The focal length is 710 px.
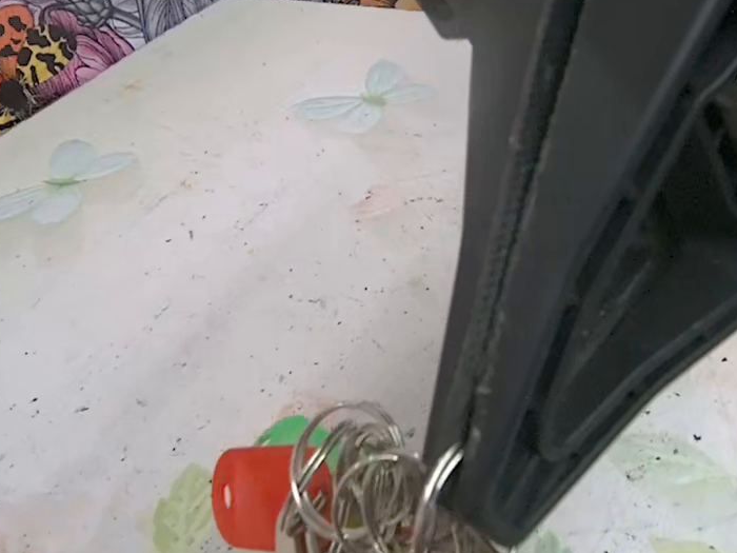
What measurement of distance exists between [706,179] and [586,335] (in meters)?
0.030

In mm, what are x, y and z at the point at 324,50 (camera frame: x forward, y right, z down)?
(672, -36, -200)

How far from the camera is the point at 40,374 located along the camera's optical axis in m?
0.424

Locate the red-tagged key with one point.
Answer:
[250, 497]

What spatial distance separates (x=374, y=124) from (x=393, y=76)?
0.249 feet

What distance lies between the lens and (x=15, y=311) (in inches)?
18.49

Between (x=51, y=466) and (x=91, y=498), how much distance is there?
33 millimetres

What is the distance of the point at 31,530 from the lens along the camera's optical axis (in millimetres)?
350

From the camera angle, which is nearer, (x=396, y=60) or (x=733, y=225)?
(x=733, y=225)

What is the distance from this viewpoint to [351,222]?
471 mm

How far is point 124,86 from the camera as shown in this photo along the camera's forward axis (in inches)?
27.04

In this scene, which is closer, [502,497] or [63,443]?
[502,497]

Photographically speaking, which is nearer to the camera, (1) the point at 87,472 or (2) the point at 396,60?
(1) the point at 87,472

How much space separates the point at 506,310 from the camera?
92mm

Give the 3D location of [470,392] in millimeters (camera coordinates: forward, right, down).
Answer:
(95, 14, 14)

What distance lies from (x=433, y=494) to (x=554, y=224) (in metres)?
0.037

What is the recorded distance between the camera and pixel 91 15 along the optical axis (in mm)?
749

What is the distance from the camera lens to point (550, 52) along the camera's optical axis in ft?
0.318
